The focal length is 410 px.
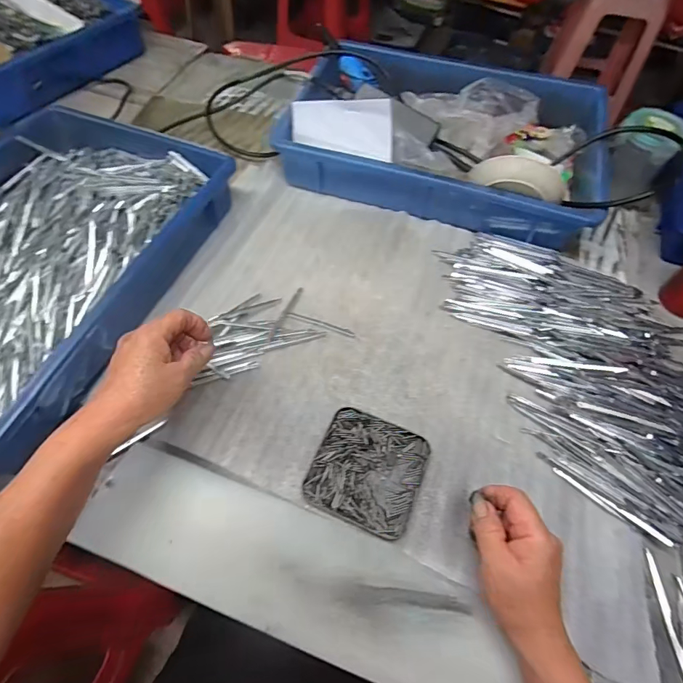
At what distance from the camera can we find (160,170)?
53.9 cm

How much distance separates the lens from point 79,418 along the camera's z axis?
29.1cm

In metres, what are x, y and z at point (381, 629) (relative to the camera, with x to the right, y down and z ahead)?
(0.032, 0.228, 0.327)

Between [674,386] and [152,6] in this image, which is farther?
[152,6]

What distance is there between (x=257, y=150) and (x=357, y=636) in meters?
0.633

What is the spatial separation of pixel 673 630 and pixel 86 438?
476 mm

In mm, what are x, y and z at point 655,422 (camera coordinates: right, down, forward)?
(310, 80, 408)

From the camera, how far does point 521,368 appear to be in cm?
45.4

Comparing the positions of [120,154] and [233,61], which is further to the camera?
[233,61]

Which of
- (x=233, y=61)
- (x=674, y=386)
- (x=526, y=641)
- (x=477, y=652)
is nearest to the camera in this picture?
(x=526, y=641)

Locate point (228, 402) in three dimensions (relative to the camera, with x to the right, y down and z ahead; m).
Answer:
(-0.117, 0.063, 0.426)

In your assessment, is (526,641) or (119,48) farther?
(119,48)

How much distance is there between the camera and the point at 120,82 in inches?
27.04

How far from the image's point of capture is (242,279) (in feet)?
1.666

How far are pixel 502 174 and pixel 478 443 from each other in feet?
1.019

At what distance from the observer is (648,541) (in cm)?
36.8

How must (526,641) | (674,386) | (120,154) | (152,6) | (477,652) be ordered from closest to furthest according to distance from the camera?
(526,641) < (477,652) < (674,386) < (120,154) < (152,6)

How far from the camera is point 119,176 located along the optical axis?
0.522 metres

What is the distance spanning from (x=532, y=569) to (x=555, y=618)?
3.5 cm

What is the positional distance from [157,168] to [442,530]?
1.792ft

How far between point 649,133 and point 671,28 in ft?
5.254

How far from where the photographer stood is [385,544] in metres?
0.354

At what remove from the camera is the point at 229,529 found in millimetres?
361
